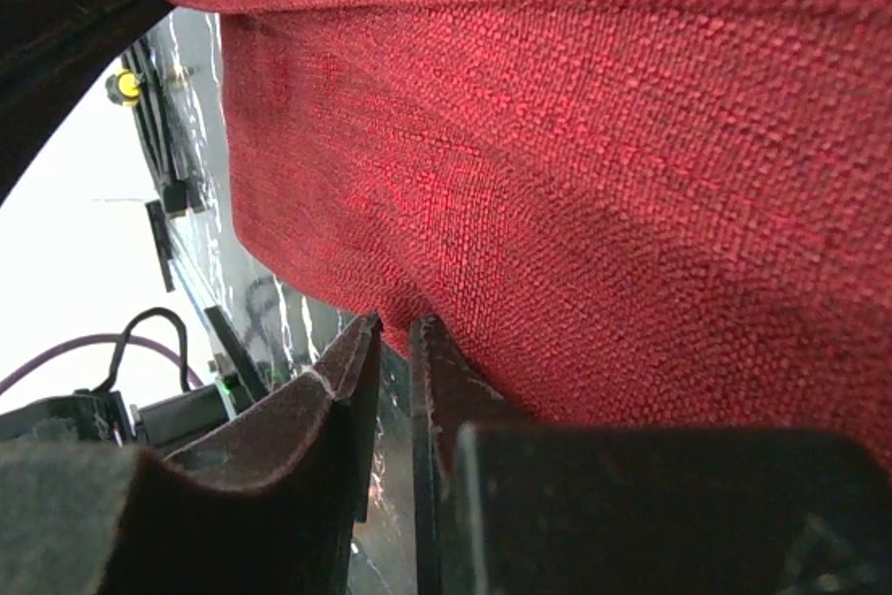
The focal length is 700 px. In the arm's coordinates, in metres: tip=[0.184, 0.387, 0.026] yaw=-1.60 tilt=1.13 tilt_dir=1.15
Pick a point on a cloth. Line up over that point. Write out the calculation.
Cloth: pixel (671, 102)
Spot straight below the gripper: (405, 326)
Error right in the picture ≈ 0.060 m
Error up in the picture ≈ 0.066 m
Picture right, in the arm's axes = (cos(yaw), sin(yaw)) = (cos(-1.60), sin(-1.60)) = (-0.029, -1.000)
Picture up, in the arm's axes = (-sin(yaw), cos(yaw)) = (1.000, -0.029)
Move = error right * picture right + error up * picture up = 0.060 * (-0.029, -1.000) + 0.066 * (1.000, -0.029) = (0.064, -0.062) m
Goal = tip + move = (0.184, 0.387) + (0.064, -0.062) = (0.248, 0.325) m
Distance to move = sqrt(0.064^2 + (-0.062)^2) = 0.089 m
Lined up before the move (within 0.02 m)? 0.089 >= 0.02, so no
